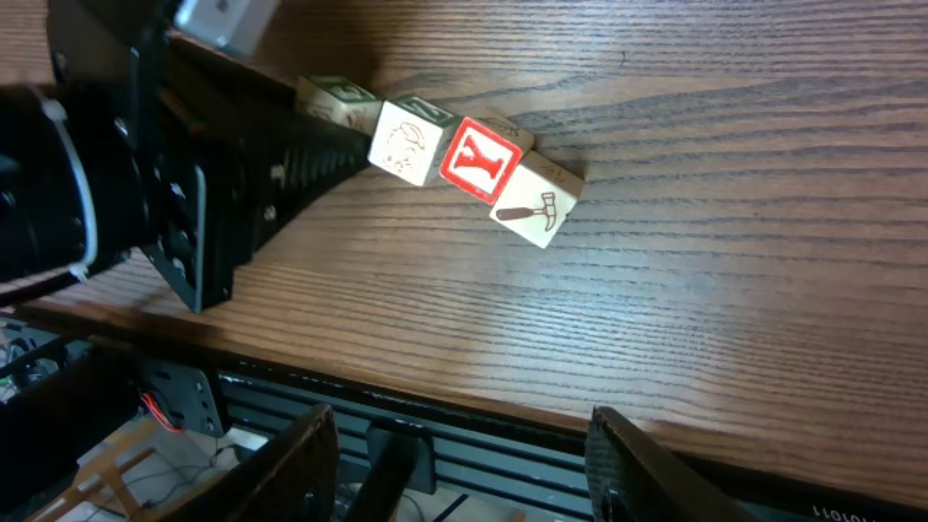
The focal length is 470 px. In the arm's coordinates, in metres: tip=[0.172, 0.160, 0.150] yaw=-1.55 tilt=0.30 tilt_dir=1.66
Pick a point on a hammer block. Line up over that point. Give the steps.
Hammer block: pixel (543, 190)
Spot straight below the gripper: (548, 215)
Gap right in the image ≈ -0.004 m
Gap up in the image ≈ 0.011 m
Image right, in the arm's axes = (cos(yaw), sin(yaw)) = (cos(-1.55), sin(-1.55)) = (0.021, -1.000)
Image up, in the arm's axes = (-sin(yaw), cos(yaw)) = (1.000, 0.021)
Move = gap right × image right + gap up × image up = -0.004 × (0.021, -1.000) + 0.011 × (1.000, 0.021) = (0.011, 0.004) m
Target = tip + move = (0.172, 0.160) + (0.011, 0.004) = (0.183, 0.164) m
Distance to move = √(0.011² + 0.004²) = 0.012 m
Lined up before moving (within 0.02 m)? 0.012 < 0.02, so yes
